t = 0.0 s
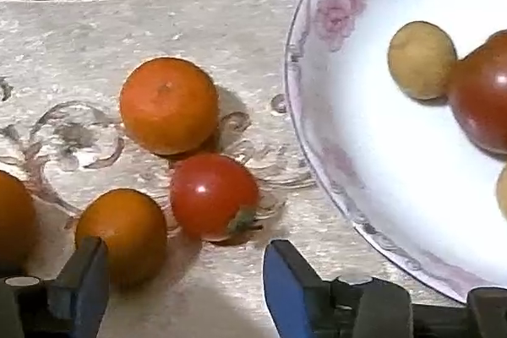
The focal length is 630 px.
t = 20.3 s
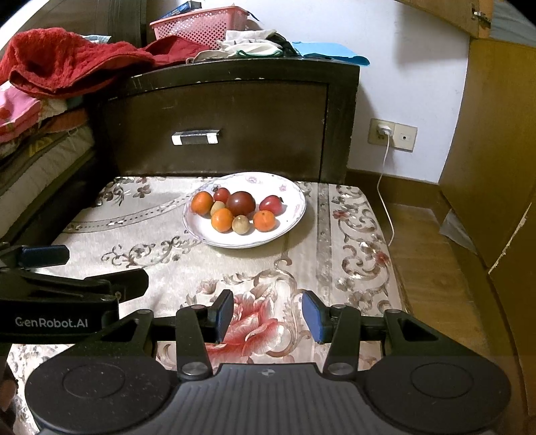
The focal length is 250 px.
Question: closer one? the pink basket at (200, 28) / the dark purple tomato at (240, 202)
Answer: The dark purple tomato.

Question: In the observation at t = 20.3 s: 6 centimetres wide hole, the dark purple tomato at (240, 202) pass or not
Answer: Yep.

